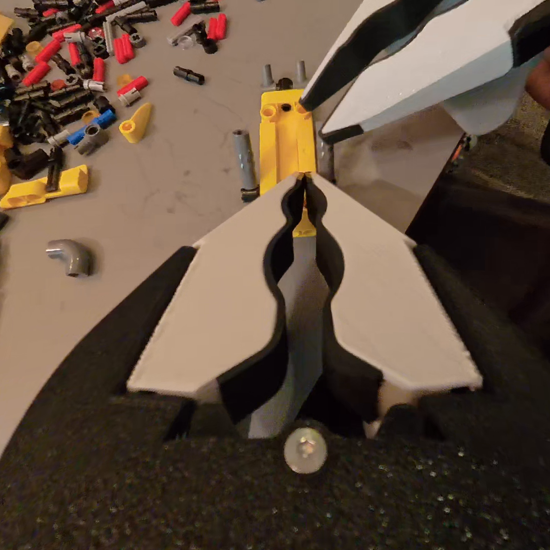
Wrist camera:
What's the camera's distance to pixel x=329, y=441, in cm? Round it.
6
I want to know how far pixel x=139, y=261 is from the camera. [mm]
161
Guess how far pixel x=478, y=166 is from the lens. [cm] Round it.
90
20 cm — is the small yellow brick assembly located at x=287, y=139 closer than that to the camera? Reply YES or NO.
YES
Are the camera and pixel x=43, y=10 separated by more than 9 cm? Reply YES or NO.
YES
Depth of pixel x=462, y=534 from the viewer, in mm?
48
